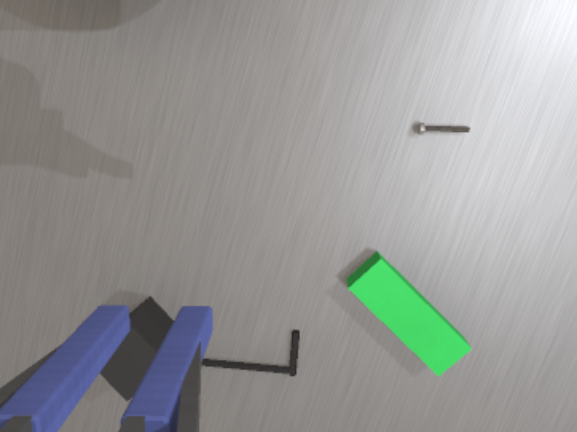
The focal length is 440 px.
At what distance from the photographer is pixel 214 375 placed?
0.248 m

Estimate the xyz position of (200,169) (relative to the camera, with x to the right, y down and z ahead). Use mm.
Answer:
(-45, -24, 219)

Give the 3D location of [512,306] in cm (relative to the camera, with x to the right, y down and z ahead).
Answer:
(11.6, 4.6, 23.0)

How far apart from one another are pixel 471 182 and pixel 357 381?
0.122 metres

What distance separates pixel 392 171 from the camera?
0.215 m

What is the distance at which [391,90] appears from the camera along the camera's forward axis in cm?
20.6

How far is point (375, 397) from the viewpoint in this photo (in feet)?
0.810

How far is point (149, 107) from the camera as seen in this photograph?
21.3cm

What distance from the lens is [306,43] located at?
202mm

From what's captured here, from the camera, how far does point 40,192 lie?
0.741 feet

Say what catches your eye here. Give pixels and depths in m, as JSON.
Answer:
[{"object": "block", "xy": [137, 348], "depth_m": 0.212}, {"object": "bolt", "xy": [442, 128], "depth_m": 0.205}, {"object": "hex key", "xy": [262, 367], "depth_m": 0.242}]

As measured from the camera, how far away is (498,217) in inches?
8.62
